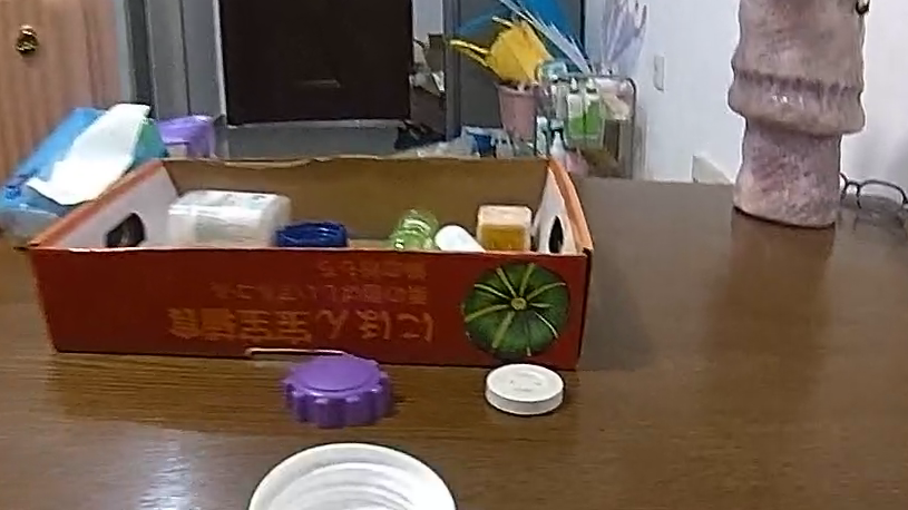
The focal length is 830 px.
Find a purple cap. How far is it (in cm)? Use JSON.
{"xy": [337, 390], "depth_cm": 41.6}
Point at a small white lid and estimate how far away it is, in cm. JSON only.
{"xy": [526, 388], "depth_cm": 42.6}
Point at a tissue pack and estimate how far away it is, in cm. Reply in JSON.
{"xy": [72, 170], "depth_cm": 66.5}
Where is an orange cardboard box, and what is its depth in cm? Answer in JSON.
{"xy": [306, 315], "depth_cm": 46.6}
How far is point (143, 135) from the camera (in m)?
0.668
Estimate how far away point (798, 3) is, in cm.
60.8
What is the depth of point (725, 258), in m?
0.619
